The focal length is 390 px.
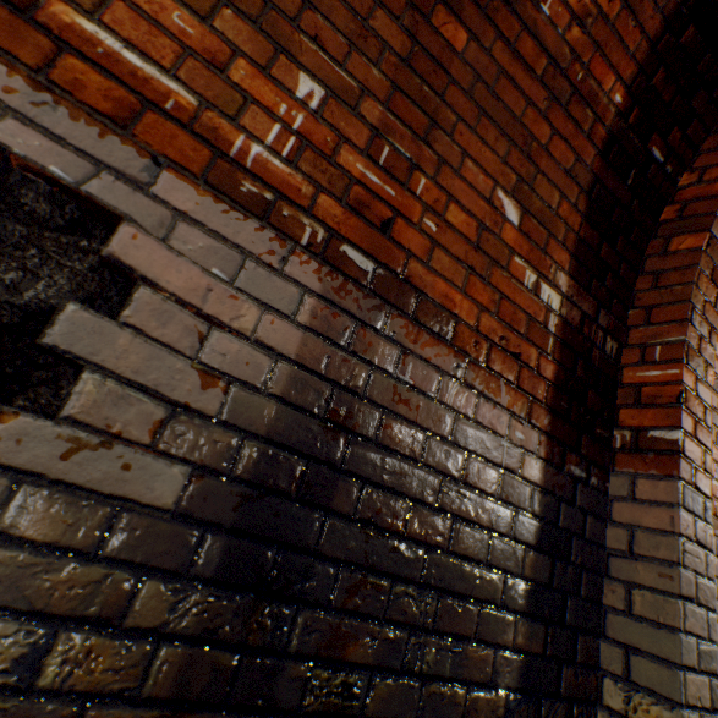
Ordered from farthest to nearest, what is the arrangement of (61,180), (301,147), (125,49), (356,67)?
(356,67) > (301,147) > (125,49) > (61,180)

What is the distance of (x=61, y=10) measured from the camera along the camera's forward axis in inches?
29.6

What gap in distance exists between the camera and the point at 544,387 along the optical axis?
4.60 ft

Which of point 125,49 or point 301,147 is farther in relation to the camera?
point 301,147

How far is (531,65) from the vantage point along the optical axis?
145cm

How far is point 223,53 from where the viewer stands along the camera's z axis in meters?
0.92

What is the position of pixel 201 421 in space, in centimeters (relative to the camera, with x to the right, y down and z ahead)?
(-31, 12, 77)

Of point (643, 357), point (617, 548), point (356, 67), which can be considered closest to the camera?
point (356, 67)

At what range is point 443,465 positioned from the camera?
3.58 feet

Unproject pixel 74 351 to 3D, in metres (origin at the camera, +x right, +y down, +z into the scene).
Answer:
(-0.46, -0.01, 0.63)

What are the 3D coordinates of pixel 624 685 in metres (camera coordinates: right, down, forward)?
(0.82, 1.01, 1.23)

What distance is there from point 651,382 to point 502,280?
0.78m

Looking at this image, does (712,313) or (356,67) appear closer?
(356,67)

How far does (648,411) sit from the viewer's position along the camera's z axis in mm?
1524

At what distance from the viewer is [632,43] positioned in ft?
5.21

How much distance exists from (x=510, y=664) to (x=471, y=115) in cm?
170

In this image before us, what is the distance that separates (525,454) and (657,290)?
1046mm

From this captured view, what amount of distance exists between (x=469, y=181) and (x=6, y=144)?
120 cm

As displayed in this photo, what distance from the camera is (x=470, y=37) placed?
1.33 meters

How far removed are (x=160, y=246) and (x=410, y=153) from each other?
0.81 m

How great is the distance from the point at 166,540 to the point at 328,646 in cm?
42

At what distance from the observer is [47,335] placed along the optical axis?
61 cm

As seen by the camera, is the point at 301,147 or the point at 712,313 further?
the point at 712,313
